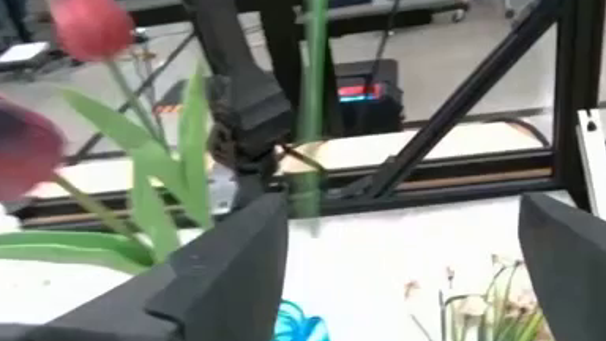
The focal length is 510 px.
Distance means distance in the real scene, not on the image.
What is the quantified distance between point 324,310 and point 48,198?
463 mm

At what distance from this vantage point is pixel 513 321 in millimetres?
403

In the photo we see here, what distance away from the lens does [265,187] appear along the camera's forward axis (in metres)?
0.628

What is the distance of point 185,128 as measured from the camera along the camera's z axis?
290mm

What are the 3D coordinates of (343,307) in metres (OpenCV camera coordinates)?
(0.039, 0.127, 0.486)

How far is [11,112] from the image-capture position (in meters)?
0.173

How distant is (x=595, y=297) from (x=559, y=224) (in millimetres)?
14

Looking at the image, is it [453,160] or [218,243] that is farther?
[453,160]

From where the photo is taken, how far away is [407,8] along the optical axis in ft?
3.593

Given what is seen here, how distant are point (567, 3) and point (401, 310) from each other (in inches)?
12.87

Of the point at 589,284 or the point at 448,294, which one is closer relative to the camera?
the point at 589,284

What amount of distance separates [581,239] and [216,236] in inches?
2.33

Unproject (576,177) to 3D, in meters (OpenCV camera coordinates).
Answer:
(0.300, 0.008, 0.532)

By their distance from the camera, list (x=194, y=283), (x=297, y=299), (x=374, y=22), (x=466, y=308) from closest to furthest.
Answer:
1. (x=194, y=283)
2. (x=466, y=308)
3. (x=297, y=299)
4. (x=374, y=22)

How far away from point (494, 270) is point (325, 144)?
34.6cm

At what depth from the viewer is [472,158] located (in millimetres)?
610

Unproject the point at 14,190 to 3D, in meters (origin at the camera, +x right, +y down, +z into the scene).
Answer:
(-0.095, 0.006, 0.180)

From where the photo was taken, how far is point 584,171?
0.508 meters

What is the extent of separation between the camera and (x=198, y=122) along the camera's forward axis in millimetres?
288

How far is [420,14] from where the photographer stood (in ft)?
3.636

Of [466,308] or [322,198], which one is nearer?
[466,308]

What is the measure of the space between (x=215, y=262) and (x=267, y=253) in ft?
0.050

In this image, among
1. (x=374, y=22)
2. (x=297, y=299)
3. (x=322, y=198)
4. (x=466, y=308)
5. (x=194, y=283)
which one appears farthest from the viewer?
(x=374, y=22)
